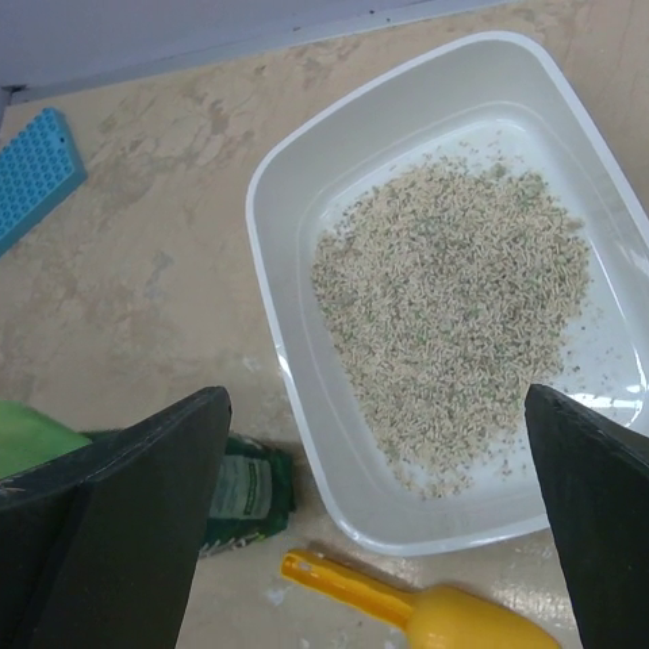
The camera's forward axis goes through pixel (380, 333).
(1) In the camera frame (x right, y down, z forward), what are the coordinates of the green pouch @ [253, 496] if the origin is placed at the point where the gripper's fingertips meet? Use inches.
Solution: -3.8, 4.3, 10.2
